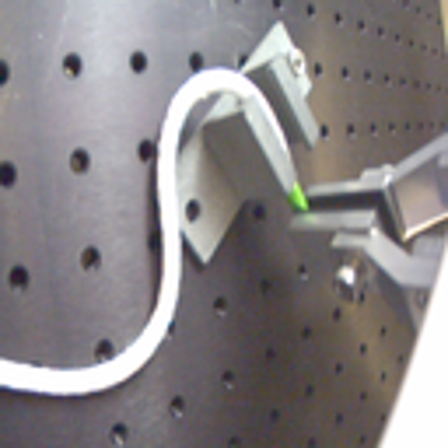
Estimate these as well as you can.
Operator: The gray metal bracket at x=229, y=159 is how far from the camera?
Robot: about 136 mm
